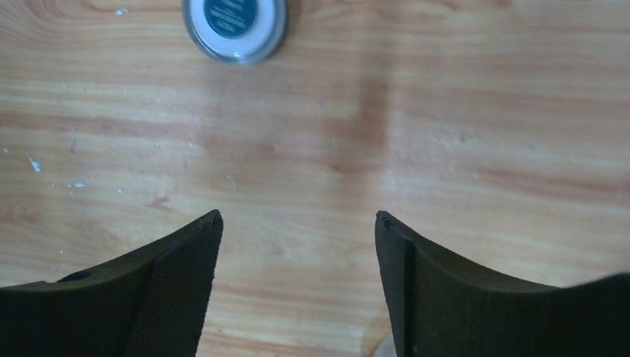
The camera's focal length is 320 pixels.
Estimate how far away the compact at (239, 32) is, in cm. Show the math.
True size ~ 6.2 cm
Edge pixels: (188, 32), (284, 32)
Size in the image = 284 - 188 = 96 px
Depth = focal length * true size / size in the image = 320 * 6.2 / 96 = 20.7 cm
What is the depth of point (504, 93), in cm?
21.4
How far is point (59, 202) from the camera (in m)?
0.287
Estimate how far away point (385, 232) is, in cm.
12.6
